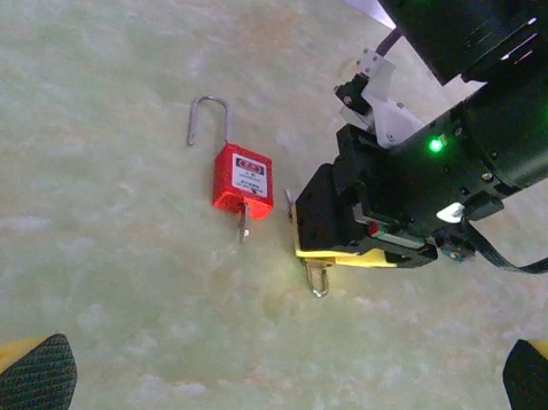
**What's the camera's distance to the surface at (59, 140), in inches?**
About 10.8 inches from the camera.

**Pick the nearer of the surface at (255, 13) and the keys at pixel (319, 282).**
The keys at pixel (319, 282) is closer.

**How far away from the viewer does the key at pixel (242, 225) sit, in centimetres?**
That's 31.0 centimetres.

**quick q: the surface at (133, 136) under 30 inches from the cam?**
yep

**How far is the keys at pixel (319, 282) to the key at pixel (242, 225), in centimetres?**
Best guess: 7.1 centimetres.

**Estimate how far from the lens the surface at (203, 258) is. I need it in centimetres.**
28.7 centimetres from the camera.

